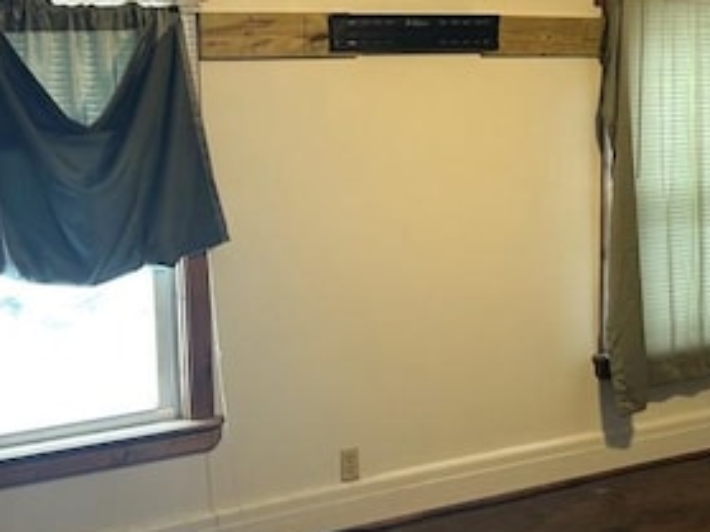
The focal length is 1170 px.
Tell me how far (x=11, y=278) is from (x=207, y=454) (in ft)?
2.95

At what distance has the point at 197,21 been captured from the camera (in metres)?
3.79

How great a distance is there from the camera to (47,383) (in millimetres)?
3813

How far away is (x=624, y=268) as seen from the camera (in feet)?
15.0

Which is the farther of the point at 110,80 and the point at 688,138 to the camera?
the point at 688,138

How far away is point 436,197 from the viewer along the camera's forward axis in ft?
14.1

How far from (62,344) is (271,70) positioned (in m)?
1.13

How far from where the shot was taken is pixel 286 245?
13.3ft

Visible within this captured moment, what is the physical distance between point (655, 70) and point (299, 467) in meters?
2.07

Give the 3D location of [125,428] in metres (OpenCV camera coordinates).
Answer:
(-0.75, 0.53, 3.90)

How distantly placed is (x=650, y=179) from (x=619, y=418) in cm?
99

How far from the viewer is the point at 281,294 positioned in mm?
4060

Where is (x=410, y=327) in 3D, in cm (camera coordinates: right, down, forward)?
(21, 22, 431)

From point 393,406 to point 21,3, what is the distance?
1.90 m

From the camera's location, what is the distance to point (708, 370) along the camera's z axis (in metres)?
4.86

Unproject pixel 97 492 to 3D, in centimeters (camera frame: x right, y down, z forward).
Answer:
(-83, 73, 385)

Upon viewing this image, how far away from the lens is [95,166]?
3651mm

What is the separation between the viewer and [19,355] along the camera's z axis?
148 inches

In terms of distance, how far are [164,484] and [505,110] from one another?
183 centimetres

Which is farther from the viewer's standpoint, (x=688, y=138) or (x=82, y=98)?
(x=688, y=138)
